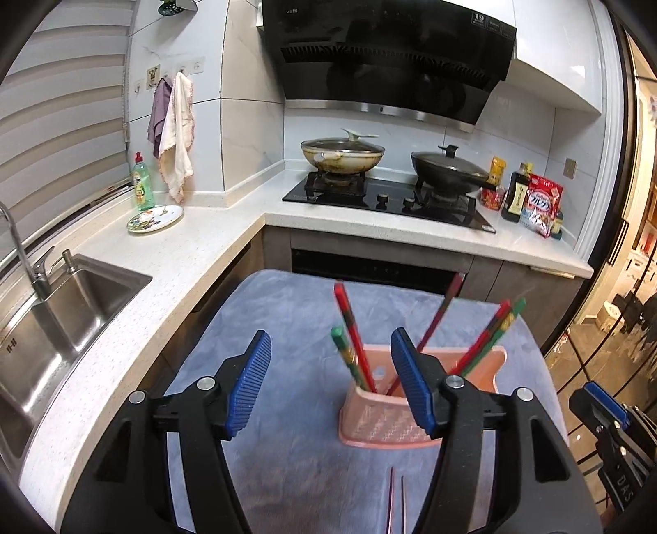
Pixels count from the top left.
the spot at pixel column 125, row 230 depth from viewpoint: 597 millimetres.
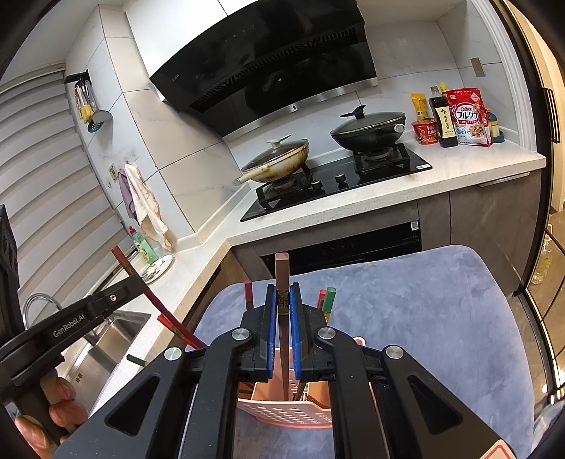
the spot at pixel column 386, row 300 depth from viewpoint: 355 millimetres.
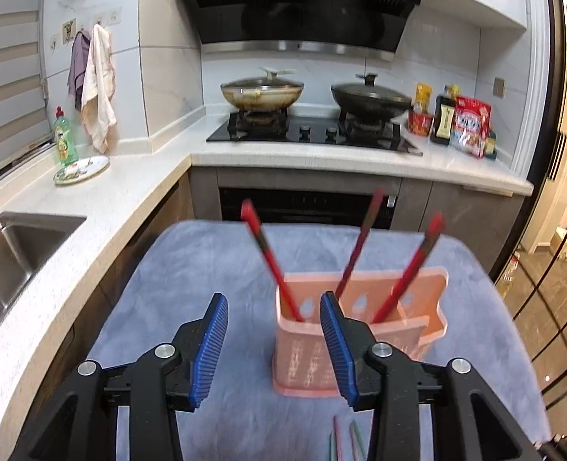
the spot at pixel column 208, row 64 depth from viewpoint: 1069 millimetres.
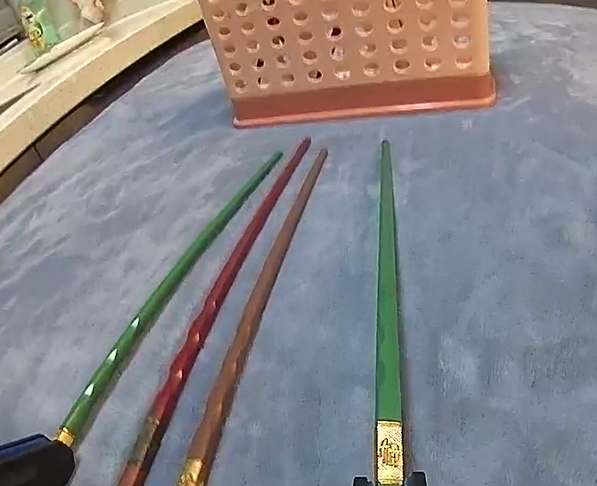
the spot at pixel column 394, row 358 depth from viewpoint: 144 millimetres.
